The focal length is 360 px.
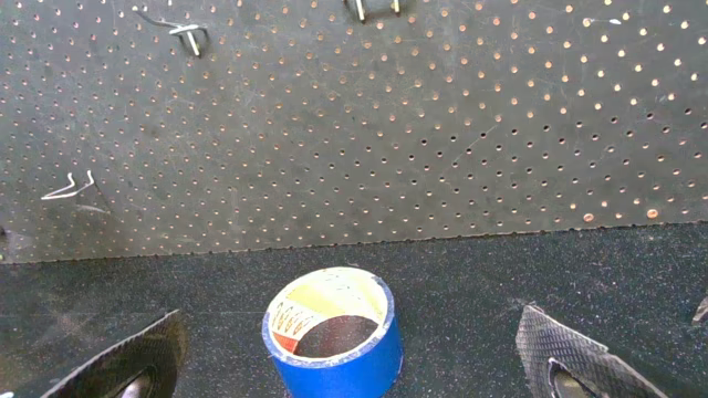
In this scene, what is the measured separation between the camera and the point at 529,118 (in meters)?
0.302

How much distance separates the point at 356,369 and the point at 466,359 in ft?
0.284

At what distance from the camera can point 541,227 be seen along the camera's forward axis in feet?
1.133

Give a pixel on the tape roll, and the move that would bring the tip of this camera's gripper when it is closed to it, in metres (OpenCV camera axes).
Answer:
(332, 331), offset (-0.016, 0.075, 0.197)

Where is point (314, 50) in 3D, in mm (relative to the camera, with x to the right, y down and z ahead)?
(-32, -130, 307)

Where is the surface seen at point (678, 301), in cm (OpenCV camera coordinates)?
(23.5, 7.1, 25.9)

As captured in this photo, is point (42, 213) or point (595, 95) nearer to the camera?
point (595, 95)

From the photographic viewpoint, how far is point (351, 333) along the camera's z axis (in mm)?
291

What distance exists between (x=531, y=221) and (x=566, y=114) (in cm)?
10.3

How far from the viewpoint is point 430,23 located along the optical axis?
28.2 cm

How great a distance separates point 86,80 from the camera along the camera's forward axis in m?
0.361

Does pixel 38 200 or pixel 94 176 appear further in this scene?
pixel 38 200

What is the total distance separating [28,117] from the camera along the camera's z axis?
1.285 feet

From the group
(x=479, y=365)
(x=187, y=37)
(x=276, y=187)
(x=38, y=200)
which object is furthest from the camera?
(x=38, y=200)

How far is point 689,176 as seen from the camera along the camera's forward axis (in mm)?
304

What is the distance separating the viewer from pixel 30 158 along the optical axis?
0.416 metres

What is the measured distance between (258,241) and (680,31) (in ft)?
1.350

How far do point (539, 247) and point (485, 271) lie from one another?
6.0 centimetres
